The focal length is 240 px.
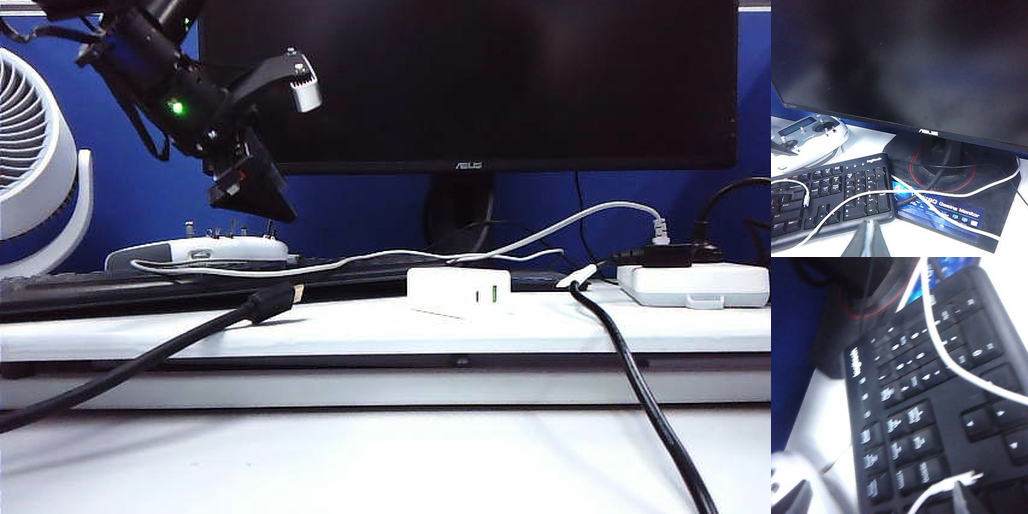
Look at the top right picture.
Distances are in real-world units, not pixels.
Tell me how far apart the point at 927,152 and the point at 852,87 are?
0.182m

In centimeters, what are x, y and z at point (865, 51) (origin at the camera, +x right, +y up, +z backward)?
(-4.3, 9.8, -31.0)

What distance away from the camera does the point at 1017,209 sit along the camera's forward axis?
15.60 inches

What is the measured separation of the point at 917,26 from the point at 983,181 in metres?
0.298

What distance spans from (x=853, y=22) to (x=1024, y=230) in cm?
37.5

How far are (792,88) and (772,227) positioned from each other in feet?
0.779

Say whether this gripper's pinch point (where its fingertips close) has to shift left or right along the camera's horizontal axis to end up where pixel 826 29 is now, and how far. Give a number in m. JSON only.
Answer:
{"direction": "left", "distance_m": 0.083}

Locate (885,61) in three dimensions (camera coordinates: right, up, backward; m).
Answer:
(-0.017, 0.085, -0.307)

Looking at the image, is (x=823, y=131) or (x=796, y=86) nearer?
(x=796, y=86)

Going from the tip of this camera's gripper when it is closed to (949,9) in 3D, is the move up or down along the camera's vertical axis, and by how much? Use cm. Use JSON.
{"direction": "up", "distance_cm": 15.1}

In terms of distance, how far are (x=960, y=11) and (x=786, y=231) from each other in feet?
1.284

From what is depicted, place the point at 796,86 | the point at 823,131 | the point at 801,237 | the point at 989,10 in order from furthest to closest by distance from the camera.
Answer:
the point at 823,131 → the point at 796,86 → the point at 801,237 → the point at 989,10

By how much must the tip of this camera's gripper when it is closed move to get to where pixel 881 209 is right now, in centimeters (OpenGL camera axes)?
(-1.8, -9.1, -29.2)

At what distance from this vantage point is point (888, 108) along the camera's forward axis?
36.4 cm

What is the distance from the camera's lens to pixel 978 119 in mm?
307

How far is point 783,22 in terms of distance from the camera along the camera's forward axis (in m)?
0.337

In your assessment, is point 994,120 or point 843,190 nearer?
point 994,120

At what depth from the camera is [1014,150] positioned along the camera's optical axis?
1.042ft

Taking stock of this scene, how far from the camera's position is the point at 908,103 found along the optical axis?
33.9 cm

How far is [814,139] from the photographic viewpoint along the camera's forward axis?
1.699 feet

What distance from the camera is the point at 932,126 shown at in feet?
1.151

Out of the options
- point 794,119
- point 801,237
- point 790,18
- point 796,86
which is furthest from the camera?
point 794,119

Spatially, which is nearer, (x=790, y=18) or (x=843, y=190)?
(x=790, y=18)

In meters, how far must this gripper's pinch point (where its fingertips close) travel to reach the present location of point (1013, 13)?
0.213

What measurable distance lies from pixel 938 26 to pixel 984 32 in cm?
4.5

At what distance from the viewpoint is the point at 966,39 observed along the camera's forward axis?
24.7cm

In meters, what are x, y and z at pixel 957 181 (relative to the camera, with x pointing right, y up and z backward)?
(0.104, -0.095, -0.442)
